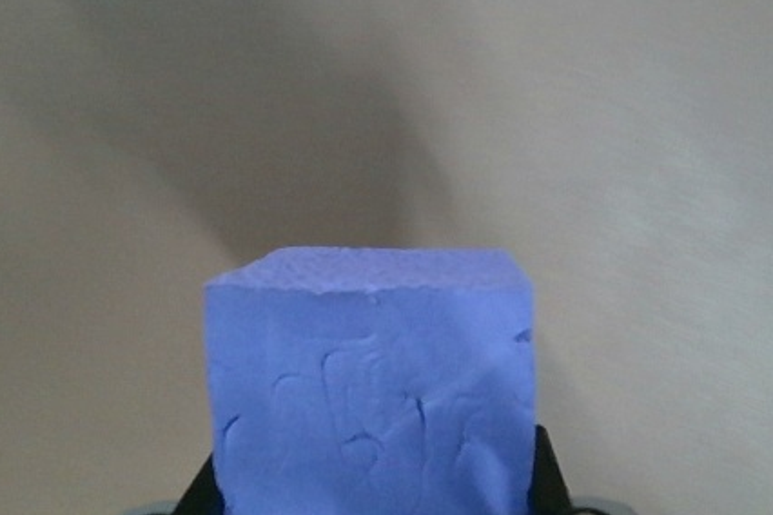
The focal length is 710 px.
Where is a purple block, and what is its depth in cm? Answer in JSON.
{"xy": [369, 372], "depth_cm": 13.1}
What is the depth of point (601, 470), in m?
0.26
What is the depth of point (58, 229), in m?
0.26
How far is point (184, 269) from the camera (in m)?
0.26
